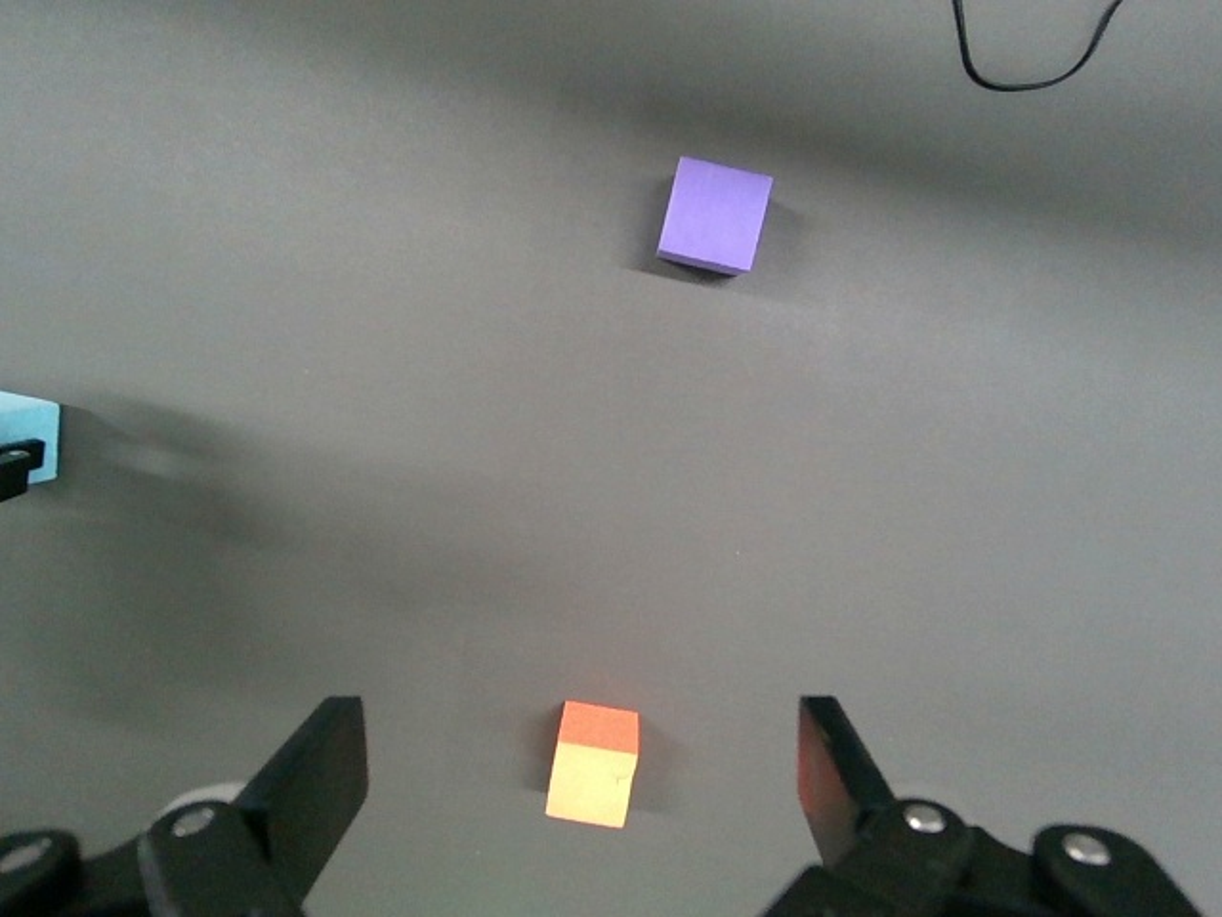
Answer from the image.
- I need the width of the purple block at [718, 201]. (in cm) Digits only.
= 6.1
